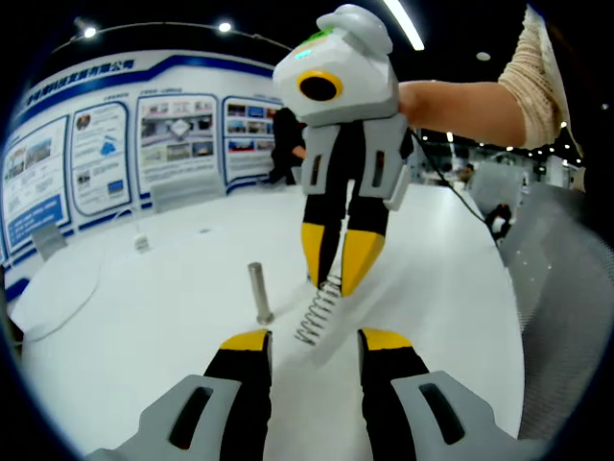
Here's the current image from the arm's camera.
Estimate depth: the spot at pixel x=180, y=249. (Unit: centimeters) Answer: Close to 34.8 centimeters.
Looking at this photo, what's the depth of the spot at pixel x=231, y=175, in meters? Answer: The depth is 2.146 meters.
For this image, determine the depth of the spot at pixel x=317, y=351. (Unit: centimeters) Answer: Roughly 14.1 centimeters from the viewpoint.
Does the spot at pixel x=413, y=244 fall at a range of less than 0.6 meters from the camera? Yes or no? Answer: Yes
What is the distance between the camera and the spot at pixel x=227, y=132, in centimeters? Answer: I'd estimate 196.6 centimeters.
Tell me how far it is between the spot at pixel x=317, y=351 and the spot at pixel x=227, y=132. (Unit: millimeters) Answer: 2415 millimeters
